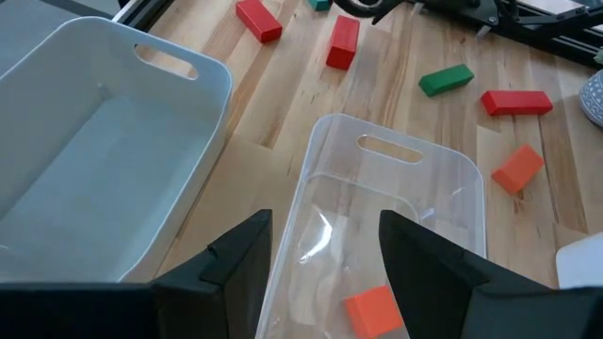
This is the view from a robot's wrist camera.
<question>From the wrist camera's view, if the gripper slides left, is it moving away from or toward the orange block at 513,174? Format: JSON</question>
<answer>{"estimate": "away from"}</answer>
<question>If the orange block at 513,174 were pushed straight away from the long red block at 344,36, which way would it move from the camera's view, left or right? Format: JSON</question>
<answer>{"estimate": "right"}</answer>
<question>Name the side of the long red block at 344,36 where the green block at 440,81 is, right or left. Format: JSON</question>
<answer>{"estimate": "right"}</answer>
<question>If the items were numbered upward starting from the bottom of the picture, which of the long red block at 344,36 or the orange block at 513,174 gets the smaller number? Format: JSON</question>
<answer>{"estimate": "the orange block"}</answer>
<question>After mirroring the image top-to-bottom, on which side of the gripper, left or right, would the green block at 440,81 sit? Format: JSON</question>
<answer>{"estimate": "right"}</answer>
